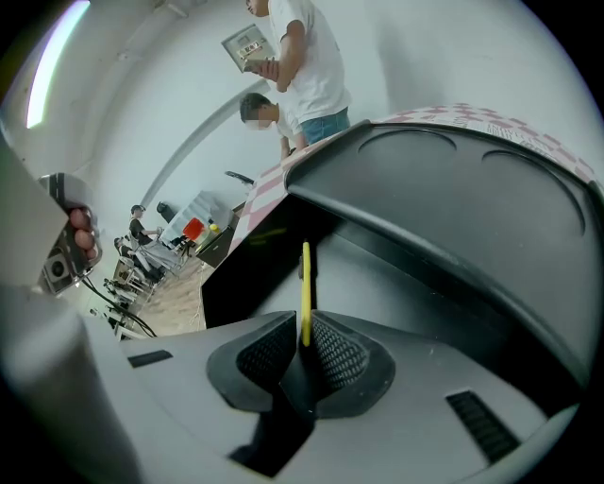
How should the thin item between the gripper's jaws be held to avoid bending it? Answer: Gently, with light, even pressure.
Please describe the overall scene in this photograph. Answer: A gripper with dark textured jaws holds a thin yellow object in front of a black container on a surface with a red and white checked covering. Behind it, two people in white shirts are close by, and another person in dark clothing is farther away. The room has pale walls and a bright ceiling light.
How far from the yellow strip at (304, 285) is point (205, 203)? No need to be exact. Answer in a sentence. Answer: Point (205, 203) and the yellow strip at (304, 285) are 276 centimeters apart.
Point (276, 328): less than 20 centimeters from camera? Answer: Yes
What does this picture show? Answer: It shows a wide-angle view from a gripper at a black container, with several people in a pale-walled room behind it.
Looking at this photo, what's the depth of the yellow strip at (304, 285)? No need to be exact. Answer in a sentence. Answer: The distance from the camera to the yellow strip at (304, 285) is 13 centimeters.
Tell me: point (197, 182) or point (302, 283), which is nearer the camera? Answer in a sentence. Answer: In this photo, of point (197, 182) and point (302, 283), the one closer to the camera is point (302, 283).
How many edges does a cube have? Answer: Twelve edges.
